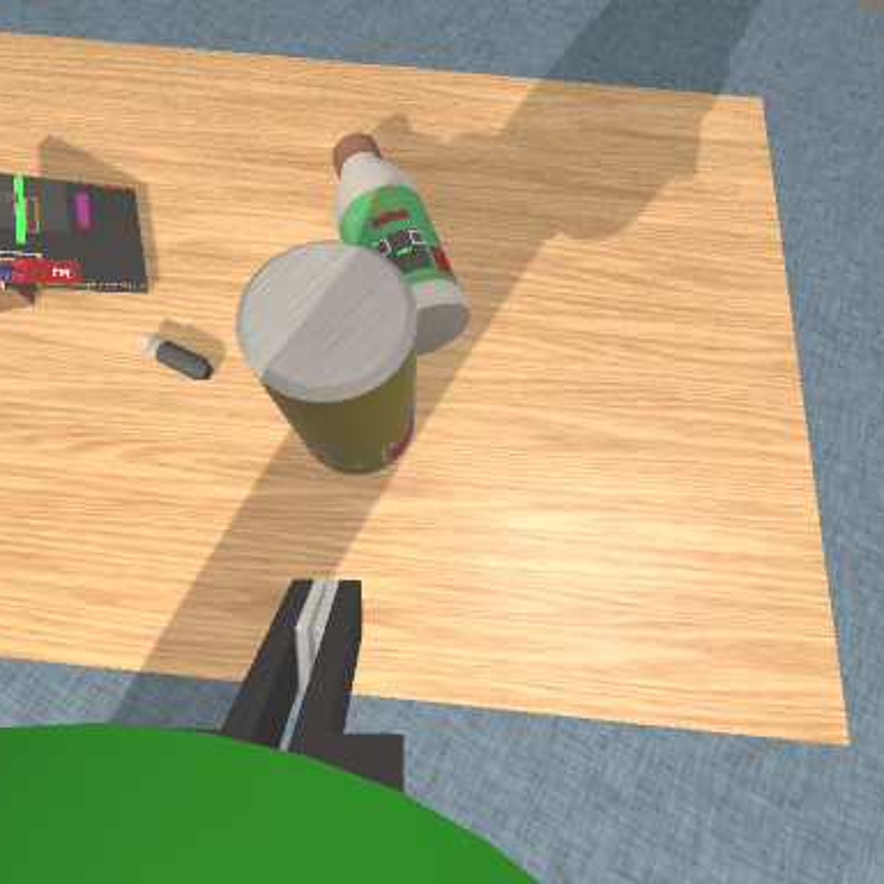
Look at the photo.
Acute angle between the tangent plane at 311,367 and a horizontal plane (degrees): 0
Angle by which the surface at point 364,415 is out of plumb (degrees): 0
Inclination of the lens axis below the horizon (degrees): 73
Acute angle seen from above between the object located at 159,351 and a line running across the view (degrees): 26
